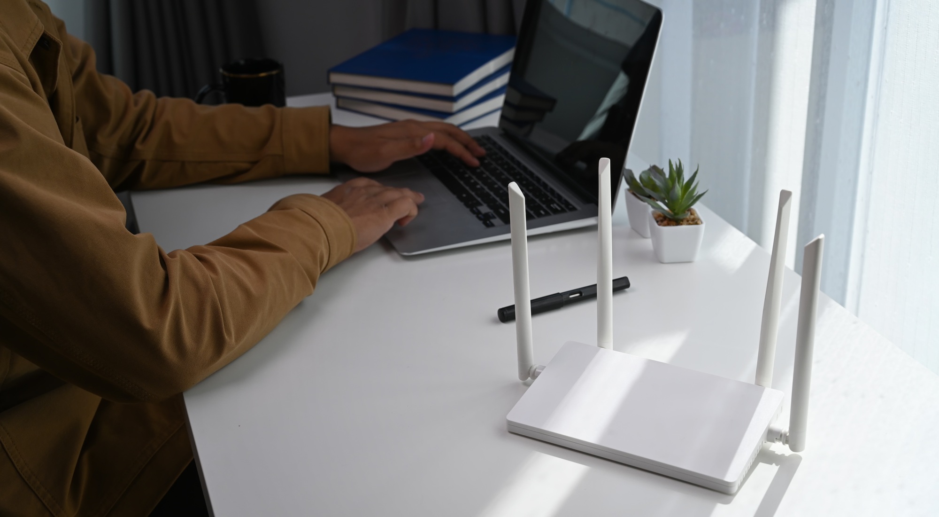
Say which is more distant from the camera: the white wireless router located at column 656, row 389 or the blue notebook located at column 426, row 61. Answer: blue notebook
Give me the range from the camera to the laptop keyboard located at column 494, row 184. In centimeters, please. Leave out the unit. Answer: 106.3
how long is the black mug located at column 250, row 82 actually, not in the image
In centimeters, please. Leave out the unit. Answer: 10.7
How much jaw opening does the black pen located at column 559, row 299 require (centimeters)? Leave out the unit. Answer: 1.2
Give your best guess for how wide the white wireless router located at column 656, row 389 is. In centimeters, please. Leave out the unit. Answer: 20.4
